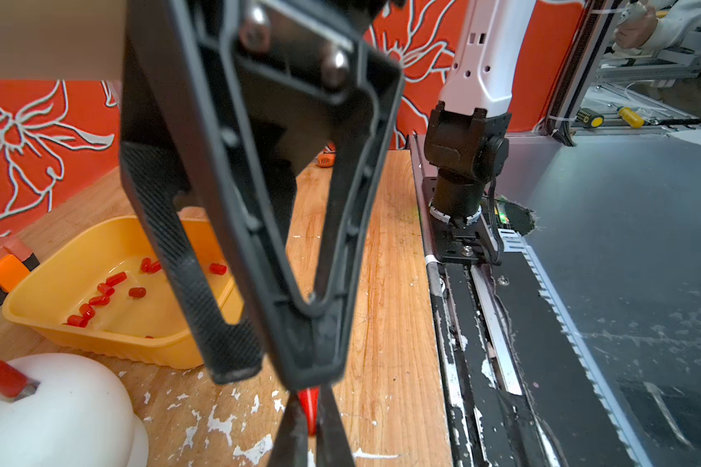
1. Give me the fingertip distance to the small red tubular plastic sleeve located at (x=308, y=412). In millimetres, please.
15
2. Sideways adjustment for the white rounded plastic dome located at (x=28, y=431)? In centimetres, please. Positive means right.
-15.2
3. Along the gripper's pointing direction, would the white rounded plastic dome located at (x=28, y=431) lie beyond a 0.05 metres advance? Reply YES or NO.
NO.
